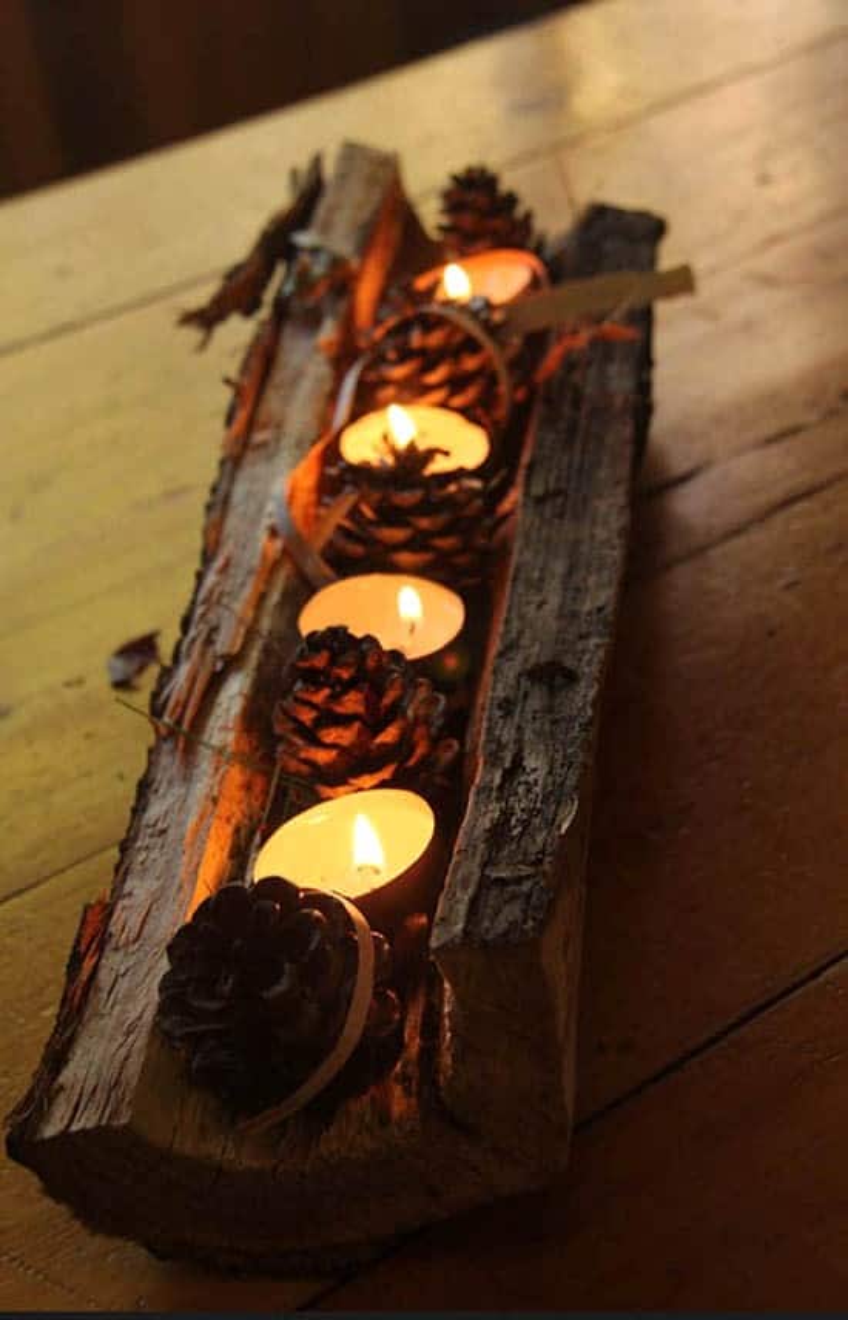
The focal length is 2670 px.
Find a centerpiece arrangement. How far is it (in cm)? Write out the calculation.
Location: (364, 740)
Edges: (249, 1265), (495, 178)
Size in pixels = √((495 − 249)² + (1265 − 178)²) = 1114 px
Real size ≈ 23.9 cm
Distance = focal length × real size / size in pixels = 2670 × 23.9 / 1114 = 57.3 cm
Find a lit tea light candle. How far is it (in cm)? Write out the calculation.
Location: (352, 842)
Edges: (255, 867), (435, 822)
Size in pixels = √((435 − 255)² + (867 − 822)²) = 186 px
Real size ≈ 4.0 cm
Distance = focal length × real size / size in pixels = 2670 × 4.0 / 186 = 57.4 cm
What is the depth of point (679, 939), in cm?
58.7
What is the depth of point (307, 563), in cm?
63.9
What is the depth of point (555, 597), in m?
0.60
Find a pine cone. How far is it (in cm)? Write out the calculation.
Location: (272, 992)
Edges: (161, 1004), (386, 979)
Size in pixels = √((386 − 161)² + (1004 − 979)²) = 226 px
Real size ≈ 4.4 cm
Distance = focal length × real size / size in pixels = 2670 × 4.4 / 226 = 52.0 cm
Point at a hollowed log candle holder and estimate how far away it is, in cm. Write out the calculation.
Location: (494, 839)
Edges: (255, 1263), (586, 215)
Size in pixels = √((586 − 255)² + (1263 − 215)²) = 1099 px
Real size ≈ 22.4 cm
Distance = focal length × real size / size in pixels = 2670 × 22.4 / 1099 = 54.4 cm
